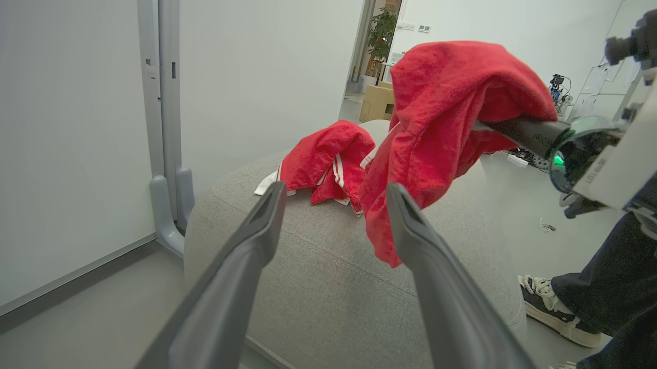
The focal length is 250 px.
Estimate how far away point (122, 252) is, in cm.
58.0
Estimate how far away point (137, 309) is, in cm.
52.6
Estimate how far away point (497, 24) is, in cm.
312.7
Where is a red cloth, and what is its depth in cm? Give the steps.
Position in the image: (320, 165)
Endpoints: (317, 203), (336, 122)
Span in the image = √((336 − 317)² + (203 − 122)²) = 83 px
True span ≈ 12.6 cm
Depth = focal length × true span / span in the image = 250 × 12.6 / 83 = 38.0 cm
